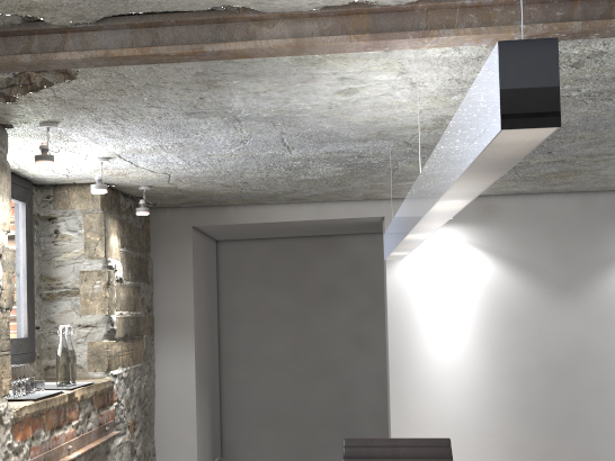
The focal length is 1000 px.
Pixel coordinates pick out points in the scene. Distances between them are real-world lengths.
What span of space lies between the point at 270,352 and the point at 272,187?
2478 mm

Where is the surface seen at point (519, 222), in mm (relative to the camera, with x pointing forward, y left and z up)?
(6701, -1371, 50)

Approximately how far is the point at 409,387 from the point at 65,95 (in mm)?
3945

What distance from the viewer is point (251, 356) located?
804 cm

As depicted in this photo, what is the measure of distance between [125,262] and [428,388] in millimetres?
2185

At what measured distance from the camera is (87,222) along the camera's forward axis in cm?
539

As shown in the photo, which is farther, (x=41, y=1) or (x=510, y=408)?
(x=510, y=408)

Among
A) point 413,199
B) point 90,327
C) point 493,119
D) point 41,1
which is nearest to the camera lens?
point 493,119

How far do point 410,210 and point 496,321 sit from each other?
13.1 feet

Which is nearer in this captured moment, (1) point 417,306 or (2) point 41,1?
(2) point 41,1

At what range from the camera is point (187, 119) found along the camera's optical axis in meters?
3.79

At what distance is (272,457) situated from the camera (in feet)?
26.1

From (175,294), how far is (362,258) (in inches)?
75.1

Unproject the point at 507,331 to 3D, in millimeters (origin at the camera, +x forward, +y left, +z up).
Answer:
(6645, -1291, -660)

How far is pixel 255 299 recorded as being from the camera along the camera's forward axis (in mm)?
8071

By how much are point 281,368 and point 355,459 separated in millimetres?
3600

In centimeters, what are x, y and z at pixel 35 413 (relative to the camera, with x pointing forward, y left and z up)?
(392, 109, -74)

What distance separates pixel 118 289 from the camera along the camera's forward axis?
18.6 ft

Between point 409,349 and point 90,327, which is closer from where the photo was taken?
point 90,327

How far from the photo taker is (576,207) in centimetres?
670

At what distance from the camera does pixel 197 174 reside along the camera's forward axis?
17.3ft

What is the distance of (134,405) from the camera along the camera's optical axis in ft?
19.5

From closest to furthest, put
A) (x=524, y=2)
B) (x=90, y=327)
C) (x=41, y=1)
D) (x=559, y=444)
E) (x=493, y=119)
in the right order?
(x=493, y=119)
(x=41, y=1)
(x=524, y=2)
(x=90, y=327)
(x=559, y=444)
